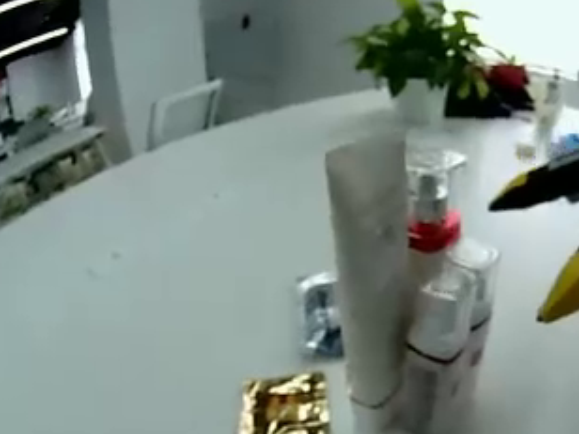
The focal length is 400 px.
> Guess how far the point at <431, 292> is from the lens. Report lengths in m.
Approx. 0.173 metres.
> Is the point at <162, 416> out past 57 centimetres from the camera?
Nope.
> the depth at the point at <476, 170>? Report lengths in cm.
Approx. 65.9 centimetres.
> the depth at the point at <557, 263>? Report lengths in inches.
Approx. 14.6 inches.
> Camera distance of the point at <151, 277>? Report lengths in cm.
Approx. 45.9 centimetres.
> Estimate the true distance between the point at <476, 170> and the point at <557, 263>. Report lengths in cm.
Approx. 31.9 centimetres.
